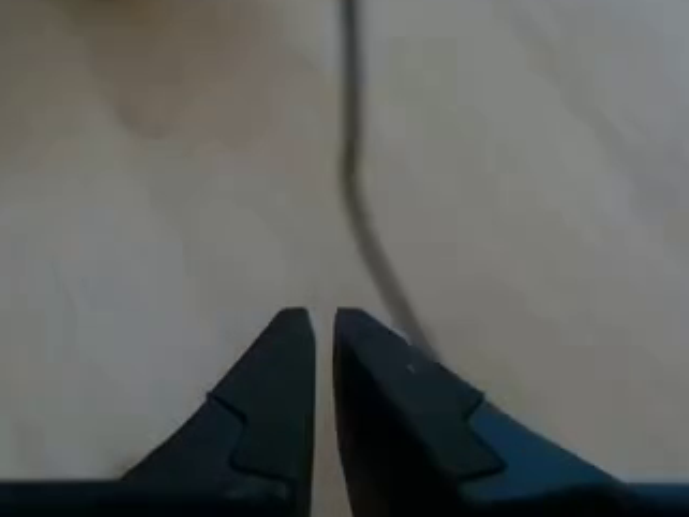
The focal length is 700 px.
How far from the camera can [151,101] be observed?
14.7 centimetres

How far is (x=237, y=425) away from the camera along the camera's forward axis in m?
0.068

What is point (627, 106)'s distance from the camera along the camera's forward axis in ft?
0.512

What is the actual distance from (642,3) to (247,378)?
0.136 meters

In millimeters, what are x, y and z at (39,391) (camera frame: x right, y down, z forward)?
(-58, 25, 127)

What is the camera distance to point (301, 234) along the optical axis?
14.1cm

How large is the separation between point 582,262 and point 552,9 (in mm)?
60

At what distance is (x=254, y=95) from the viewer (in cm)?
14.9

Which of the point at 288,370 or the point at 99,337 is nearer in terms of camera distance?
the point at 288,370

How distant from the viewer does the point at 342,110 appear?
0.492ft

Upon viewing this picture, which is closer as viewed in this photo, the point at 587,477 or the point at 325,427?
the point at 587,477

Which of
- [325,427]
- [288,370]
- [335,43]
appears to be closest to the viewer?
[288,370]

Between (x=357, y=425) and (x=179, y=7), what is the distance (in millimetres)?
110

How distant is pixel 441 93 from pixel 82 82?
79mm

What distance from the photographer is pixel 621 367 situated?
0.138m

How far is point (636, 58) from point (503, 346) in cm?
7.3

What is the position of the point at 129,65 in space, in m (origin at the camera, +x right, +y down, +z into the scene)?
(-0.048, -0.043, 0.149)

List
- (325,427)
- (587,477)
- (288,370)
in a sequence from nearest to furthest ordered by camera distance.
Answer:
(587,477)
(288,370)
(325,427)

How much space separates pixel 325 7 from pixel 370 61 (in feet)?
0.057

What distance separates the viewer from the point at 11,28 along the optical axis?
14.9 centimetres

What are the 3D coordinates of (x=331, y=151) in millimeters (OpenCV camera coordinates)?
(-3, -23, 147)

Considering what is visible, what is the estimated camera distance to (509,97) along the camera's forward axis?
0.154 metres

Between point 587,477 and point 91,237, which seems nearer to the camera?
point 587,477
